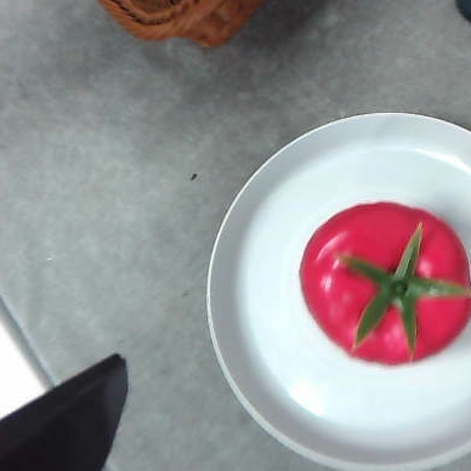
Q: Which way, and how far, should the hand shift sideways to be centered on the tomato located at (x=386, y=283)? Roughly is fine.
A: Best guess: 3 cm to the right.
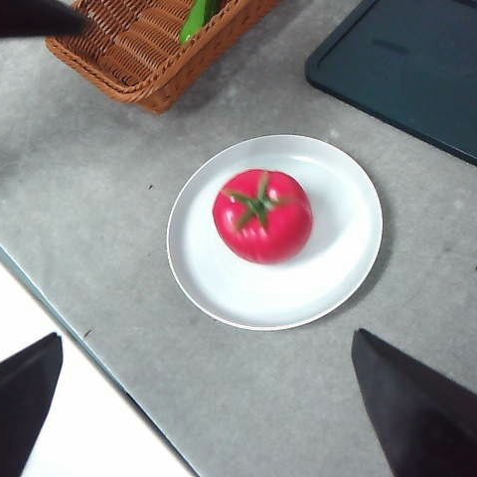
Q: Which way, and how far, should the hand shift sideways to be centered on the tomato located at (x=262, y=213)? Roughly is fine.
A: Best guess: 4 cm to the right.
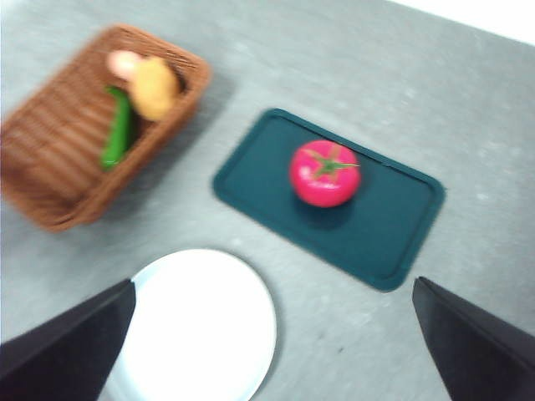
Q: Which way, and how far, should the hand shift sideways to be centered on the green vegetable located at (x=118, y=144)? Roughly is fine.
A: Best guess: 20 cm to the left.
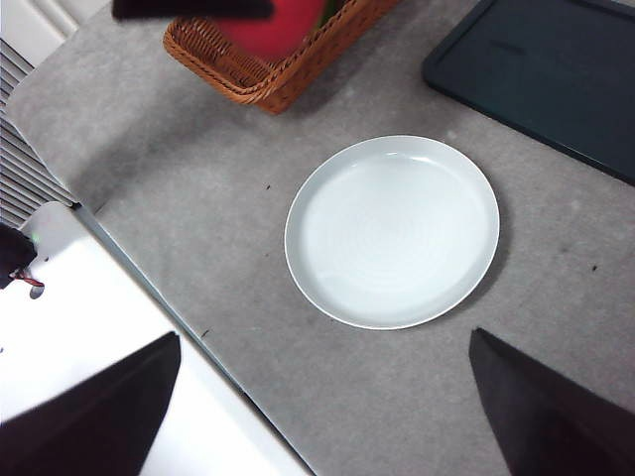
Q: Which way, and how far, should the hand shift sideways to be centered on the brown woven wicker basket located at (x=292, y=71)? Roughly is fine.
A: Best guess: 3 cm to the left.
